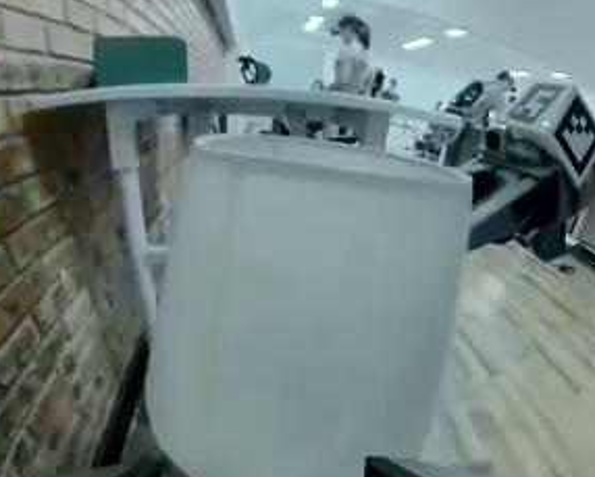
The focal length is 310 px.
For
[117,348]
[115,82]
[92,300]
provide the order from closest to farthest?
[115,82] < [92,300] < [117,348]

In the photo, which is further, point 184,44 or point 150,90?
point 184,44

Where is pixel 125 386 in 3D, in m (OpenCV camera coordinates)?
(-0.439, 0.365, 0.673)

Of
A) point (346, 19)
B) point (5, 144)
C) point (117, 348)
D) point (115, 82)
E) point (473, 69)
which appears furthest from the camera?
point (473, 69)

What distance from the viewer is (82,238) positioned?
52.8cm

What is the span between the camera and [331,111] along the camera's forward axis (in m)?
0.466

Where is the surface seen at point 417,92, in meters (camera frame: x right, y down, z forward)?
(1.902, -2.366, 4.908)

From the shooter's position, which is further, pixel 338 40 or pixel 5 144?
pixel 338 40

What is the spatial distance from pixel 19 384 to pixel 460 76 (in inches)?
236.22

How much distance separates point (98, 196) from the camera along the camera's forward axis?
606mm

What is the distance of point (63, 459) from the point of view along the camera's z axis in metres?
0.365

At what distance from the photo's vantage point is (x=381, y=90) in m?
2.572

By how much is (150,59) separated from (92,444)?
2.358 feet

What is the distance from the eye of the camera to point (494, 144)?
295 millimetres

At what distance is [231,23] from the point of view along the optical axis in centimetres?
243.5

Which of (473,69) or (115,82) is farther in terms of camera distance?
(473,69)

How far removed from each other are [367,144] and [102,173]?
54.5 cm

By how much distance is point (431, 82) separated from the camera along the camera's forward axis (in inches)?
190.01

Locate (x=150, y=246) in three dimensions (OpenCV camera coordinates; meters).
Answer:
(-0.238, 0.008, 0.485)

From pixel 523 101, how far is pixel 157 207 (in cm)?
106.0

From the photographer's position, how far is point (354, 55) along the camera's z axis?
242.0 centimetres

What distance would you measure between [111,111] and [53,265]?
260 millimetres

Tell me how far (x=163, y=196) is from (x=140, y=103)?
0.807 metres
